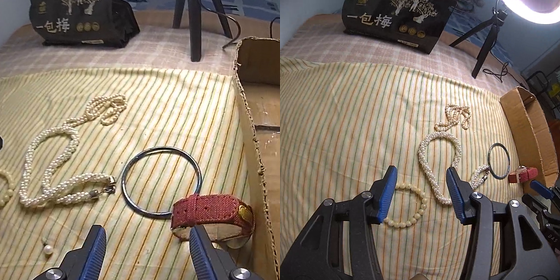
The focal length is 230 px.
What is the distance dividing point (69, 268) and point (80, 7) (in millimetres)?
405

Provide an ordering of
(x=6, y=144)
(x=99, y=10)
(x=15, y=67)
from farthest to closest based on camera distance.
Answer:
(x=15, y=67) > (x=99, y=10) > (x=6, y=144)

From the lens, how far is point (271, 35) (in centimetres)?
35.2

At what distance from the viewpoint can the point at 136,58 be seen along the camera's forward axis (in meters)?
0.335

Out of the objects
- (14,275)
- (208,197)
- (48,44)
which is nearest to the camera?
(208,197)

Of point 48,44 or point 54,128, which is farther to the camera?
point 48,44

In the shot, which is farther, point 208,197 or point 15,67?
point 15,67

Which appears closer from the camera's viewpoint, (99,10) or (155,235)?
(155,235)

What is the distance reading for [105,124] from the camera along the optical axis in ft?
0.834

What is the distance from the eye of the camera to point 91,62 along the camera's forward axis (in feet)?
1.162

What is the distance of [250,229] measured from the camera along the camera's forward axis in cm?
12.9

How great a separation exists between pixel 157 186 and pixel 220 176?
56 mm

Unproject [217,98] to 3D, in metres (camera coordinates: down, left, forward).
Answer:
(-0.050, -0.089, 0.251)

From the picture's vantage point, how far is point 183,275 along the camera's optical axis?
142 mm

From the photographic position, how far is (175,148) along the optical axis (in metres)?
0.212

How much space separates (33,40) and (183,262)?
582 millimetres

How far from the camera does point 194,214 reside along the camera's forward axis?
0.126 metres

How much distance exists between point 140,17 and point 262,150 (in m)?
0.408

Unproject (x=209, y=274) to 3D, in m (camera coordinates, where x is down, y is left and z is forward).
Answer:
(0.049, -0.026, 0.070)

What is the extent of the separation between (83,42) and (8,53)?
10.04 inches

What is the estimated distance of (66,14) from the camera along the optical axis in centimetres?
37.0

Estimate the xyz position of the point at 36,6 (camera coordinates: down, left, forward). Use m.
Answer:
(-0.294, 0.221, 0.395)

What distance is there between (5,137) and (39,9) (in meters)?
0.298
